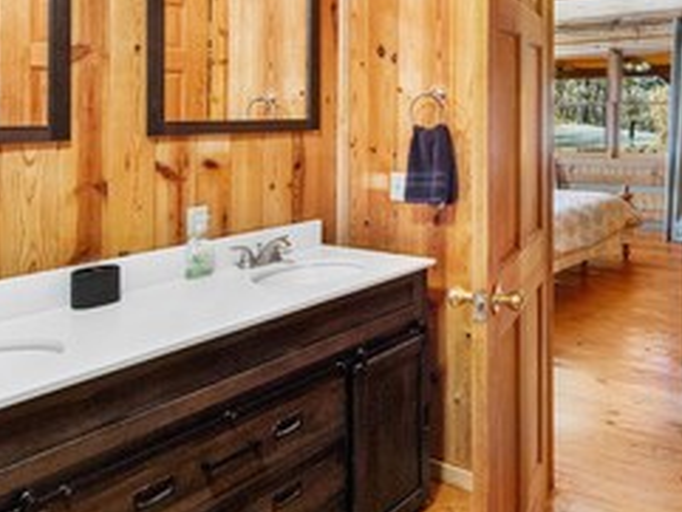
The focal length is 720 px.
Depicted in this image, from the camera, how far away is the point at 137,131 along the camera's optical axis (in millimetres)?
2377

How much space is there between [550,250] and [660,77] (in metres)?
7.31

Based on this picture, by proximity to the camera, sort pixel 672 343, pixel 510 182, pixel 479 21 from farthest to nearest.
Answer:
1. pixel 672 343
2. pixel 510 182
3. pixel 479 21

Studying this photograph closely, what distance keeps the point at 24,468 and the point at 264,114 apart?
1.58 metres

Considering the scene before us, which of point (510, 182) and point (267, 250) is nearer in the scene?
point (510, 182)

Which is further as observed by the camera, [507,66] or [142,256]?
[142,256]

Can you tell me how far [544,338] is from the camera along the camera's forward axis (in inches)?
95.7

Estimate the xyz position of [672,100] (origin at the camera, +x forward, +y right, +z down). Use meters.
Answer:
(7.21, 3.59, -1.68)

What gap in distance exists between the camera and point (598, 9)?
6.83 m

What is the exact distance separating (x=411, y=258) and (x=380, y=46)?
88cm

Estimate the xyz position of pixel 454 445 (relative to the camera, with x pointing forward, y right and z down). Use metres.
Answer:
(2.84, 0.47, 0.75)

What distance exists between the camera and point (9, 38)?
2.08 meters

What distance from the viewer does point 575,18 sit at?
7410 mm

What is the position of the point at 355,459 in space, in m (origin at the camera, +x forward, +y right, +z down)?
(2.29, 0.07, 0.63)

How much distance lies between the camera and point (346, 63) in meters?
3.01

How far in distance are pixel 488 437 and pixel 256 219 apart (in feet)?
4.57

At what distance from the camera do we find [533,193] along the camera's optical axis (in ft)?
7.22

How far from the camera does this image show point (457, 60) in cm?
265

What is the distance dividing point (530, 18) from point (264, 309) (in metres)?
1.16

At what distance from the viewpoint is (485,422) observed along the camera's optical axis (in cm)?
165

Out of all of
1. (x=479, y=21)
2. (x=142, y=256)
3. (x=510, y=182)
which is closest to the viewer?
(x=479, y=21)

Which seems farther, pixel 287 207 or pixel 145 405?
pixel 287 207

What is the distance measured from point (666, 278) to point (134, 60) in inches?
203
